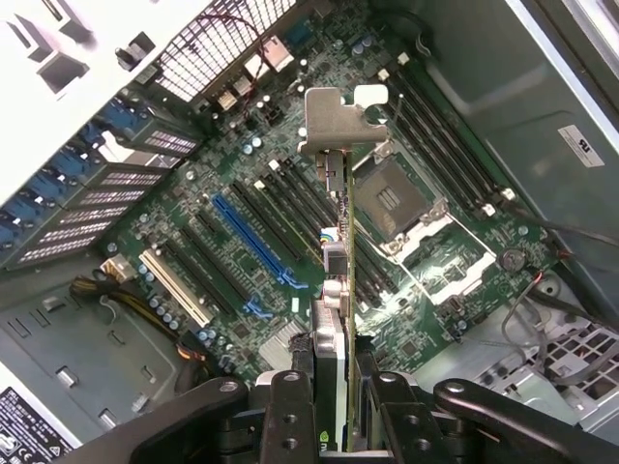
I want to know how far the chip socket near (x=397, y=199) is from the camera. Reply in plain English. The chip socket near (x=397, y=199) has a depth from the camera of 33.5 centimeters.
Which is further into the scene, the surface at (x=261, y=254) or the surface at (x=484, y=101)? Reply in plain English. Of the two, the surface at (x=261, y=254) and the surface at (x=484, y=101), the farther is the surface at (x=261, y=254).
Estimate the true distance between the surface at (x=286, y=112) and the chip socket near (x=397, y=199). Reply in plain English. A string stretched from the surface at (x=286, y=112) to the chip socket near (x=397, y=199) would measure 12.3 centimeters.
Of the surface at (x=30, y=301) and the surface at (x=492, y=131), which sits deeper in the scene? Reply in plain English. As for the surface at (x=30, y=301) and the surface at (x=492, y=131), the farther away is the surface at (x=492, y=131).
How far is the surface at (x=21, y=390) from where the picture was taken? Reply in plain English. The surface at (x=21, y=390) lies at roughly 21.5 centimeters from the camera.
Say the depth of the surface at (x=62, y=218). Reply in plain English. Relative to the camera, the surface at (x=62, y=218) sits at a depth of 25.0 centimeters.
